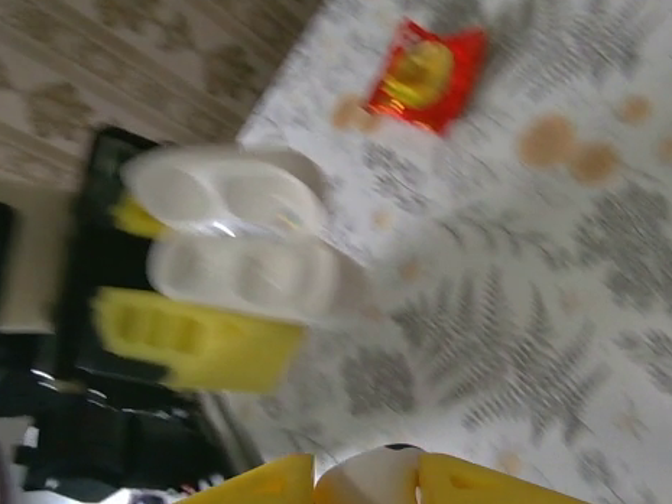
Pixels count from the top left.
| farther from camera (pixel column 662, row 324 vs pixel column 607, row 188) | pixel column 607, row 188 |
| camera-to-pixel column 549, row 139 distance | 14.8 inches |
| estimated depth of pixel column 401, row 264 | 16.8 inches |
